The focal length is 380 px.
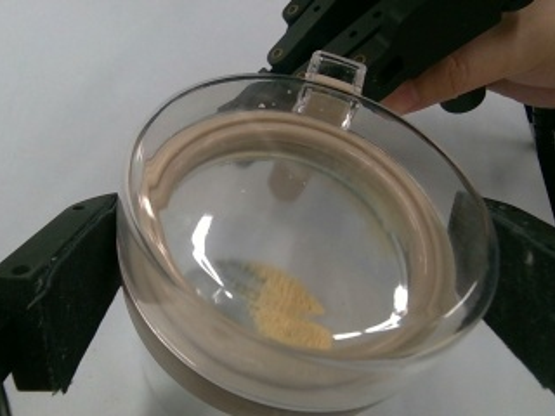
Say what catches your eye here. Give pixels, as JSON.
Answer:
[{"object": "jar", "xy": [295, 260]}]

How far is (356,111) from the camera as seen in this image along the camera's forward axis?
4.07 inches

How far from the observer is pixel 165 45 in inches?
10.80

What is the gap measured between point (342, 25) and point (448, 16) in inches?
1.62

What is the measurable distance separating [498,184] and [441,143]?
45 mm

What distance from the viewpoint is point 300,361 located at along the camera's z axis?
0.064 meters

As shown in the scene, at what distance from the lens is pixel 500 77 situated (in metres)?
0.156

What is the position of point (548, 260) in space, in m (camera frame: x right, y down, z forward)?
(0.052, 0.010, 0.076)

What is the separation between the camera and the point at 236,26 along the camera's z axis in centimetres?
31.0

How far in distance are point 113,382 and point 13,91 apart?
0.186 metres

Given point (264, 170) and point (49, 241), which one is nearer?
point (49, 241)

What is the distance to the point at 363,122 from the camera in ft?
0.339

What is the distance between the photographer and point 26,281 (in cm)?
5.8

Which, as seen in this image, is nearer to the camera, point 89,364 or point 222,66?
point 89,364

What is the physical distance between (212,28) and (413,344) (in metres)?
0.294

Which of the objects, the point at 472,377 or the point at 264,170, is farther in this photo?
the point at 472,377

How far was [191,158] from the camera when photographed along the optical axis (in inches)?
3.43

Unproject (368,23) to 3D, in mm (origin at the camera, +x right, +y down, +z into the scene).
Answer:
(32, -65, 134)
